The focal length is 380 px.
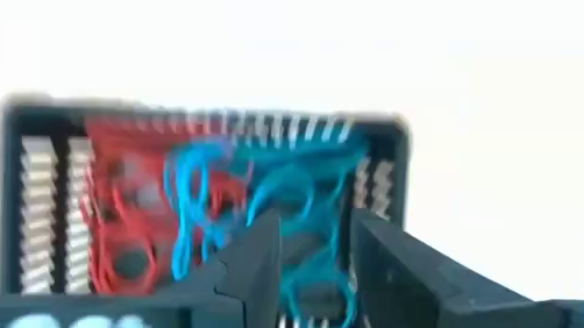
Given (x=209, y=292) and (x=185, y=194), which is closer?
(x=209, y=292)

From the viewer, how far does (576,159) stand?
189mm

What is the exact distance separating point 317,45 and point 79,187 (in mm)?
134

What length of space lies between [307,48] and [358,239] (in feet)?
0.396

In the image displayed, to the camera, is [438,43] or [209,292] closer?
[209,292]

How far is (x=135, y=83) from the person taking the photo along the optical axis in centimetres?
19.1

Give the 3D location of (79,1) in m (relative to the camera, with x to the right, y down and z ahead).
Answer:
(-0.109, -0.083, 0.189)

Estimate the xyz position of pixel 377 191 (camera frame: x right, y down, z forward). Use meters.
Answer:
(0.034, 0.011, 0.153)

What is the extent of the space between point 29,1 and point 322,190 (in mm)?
179

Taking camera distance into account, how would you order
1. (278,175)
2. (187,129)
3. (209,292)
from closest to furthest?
(209,292) → (187,129) → (278,175)

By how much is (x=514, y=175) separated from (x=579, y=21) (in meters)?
0.081

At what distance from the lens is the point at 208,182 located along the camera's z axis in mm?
182

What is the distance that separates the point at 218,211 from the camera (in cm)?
18.4

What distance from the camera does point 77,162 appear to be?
6.84 inches

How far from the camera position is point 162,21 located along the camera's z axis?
0.189 metres

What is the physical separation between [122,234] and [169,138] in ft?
0.186

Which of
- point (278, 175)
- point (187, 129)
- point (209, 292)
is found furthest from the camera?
point (278, 175)

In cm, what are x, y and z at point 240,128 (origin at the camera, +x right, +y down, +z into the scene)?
(-2.1, -1.5, 15.5)

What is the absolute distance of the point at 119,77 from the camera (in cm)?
19.1

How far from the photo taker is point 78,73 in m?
0.192

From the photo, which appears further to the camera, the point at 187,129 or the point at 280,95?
the point at 280,95

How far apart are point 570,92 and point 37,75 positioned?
0.271 meters

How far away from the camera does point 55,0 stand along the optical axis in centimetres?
19.0
